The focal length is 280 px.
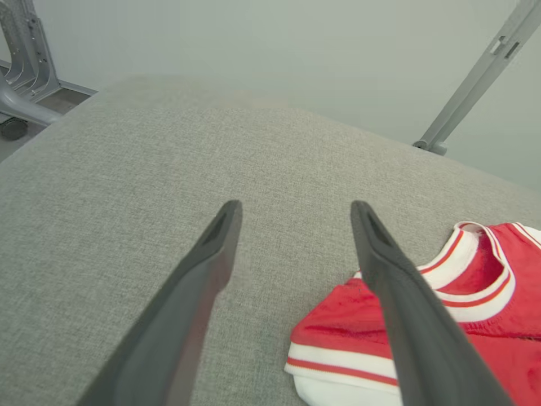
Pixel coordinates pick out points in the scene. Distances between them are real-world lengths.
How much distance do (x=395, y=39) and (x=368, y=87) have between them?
0.351 ft

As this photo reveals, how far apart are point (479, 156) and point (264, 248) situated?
745 mm

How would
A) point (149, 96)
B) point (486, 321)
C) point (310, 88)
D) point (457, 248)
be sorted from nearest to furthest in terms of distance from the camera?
point (486, 321), point (457, 248), point (149, 96), point (310, 88)

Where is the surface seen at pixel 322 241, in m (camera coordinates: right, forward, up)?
(0.042, 0.219, -0.030)

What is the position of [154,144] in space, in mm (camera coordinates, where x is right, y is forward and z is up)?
(-107, 259, 55)

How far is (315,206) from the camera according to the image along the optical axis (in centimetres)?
24.2

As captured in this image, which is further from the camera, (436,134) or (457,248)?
(436,134)

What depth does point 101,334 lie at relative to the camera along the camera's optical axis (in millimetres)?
154

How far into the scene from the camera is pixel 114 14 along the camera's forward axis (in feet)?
1.97

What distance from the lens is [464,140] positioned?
656 mm

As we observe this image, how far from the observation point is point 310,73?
60.8cm

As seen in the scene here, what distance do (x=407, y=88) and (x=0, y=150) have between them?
96.7 cm

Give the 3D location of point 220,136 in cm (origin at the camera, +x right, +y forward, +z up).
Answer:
(-5.1, 28.4, 6.9)

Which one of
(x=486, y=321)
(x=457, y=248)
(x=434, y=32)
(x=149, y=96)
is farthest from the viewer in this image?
(x=434, y=32)

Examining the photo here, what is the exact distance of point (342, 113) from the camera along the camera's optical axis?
66.0 centimetres

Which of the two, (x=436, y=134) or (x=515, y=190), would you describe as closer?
(x=515, y=190)

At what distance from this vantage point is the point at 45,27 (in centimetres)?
65.1

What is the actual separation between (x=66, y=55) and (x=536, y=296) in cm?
98.9

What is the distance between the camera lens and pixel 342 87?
0.61 m

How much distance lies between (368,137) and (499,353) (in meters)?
0.28

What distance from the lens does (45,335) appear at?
0.489 ft

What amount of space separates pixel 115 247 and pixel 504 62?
749 millimetres

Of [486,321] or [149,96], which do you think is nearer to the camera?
[486,321]
